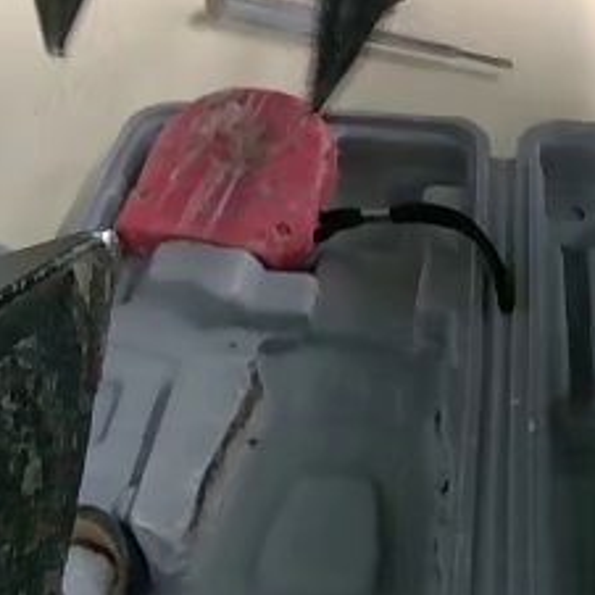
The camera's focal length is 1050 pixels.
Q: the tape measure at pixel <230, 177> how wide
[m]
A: 0.059
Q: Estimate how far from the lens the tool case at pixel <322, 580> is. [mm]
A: 218
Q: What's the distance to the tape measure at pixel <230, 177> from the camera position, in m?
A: 0.311
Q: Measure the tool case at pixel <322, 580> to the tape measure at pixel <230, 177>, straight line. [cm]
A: 12.8
